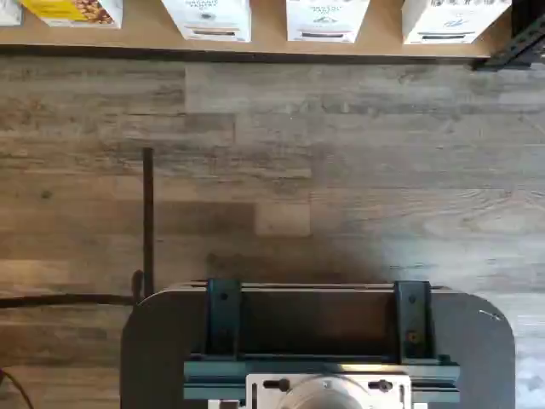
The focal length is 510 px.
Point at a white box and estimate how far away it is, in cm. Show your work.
Pixel: (432, 21)
Edges: (403, 22), (492, 22)
Span in pixels = 492 - 403 = 89 px
Physical span ≈ 14.4 cm
Depth = focal length * physical span / span in pixels = 510 * 14.4 / 89 = 82.5 cm
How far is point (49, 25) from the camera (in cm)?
91.9
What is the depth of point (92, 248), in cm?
99.4
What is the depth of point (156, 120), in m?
0.994
